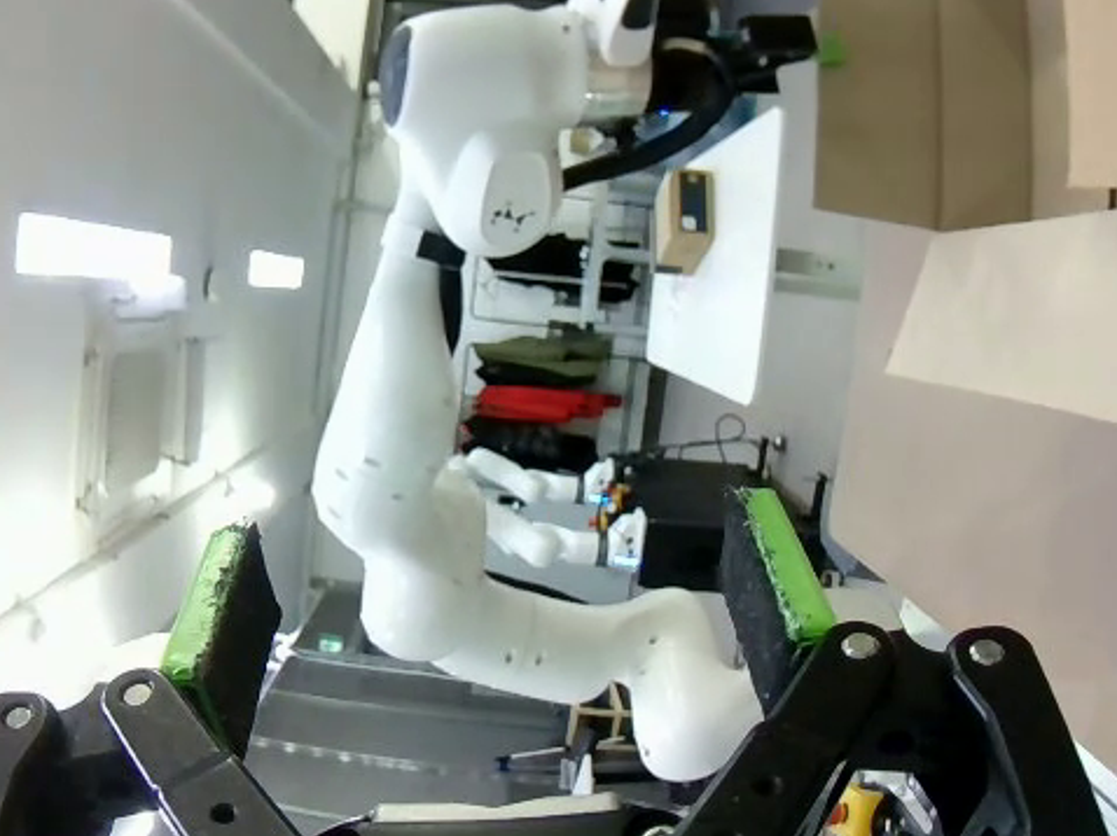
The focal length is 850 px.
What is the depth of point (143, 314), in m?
2.876
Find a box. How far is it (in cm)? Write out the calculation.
Pixel: (683, 199)
Endpoints: (683, 169), (683, 272)
Span in the image = 272 − 169 = 103 px
Actual span ≈ 24.9 cm
Distance from the camera = focal length × actual span / span in the image = 850 × 24.9 / 103 = 205.5 cm
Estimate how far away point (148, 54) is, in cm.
271.0
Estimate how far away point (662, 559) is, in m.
2.618
